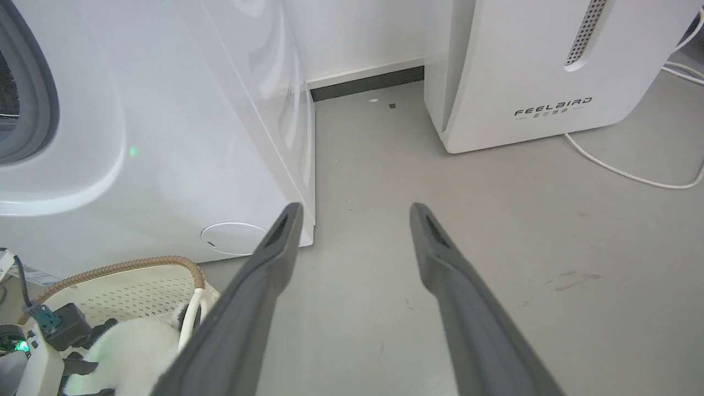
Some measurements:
<question>What's the depth of the dark skirting strip at 366,86 in this frame? Tell me briefly.</question>
<answer>Roughly 809mm from the viewpoint.</answer>
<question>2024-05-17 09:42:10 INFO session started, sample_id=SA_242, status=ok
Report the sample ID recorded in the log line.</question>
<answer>SA_242</answer>
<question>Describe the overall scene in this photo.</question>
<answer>Two dark gripper fingers point out over a plain grey floor. A white front-loading machine stands on the left with a basket of items before it, and a white branded appliance stands at the upper right with a pale cable trailing from it.</answer>
<question>Depth of the spot at 56,44 from the viewer? Tell me briefly.</question>
<answer>About 218mm from the camera.</answer>
<question>Of the washing machine at 164,138 and the round flush cover at 233,237, which is a longer way from the camera? Tell me briefly.</question>
<answer>Looks like the round flush cover.</answer>
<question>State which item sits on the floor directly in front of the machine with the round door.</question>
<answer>A cream-coloured basket sits in front of the machine with the round door.</answer>
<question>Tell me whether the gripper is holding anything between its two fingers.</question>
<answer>No, it's empty.</answer>
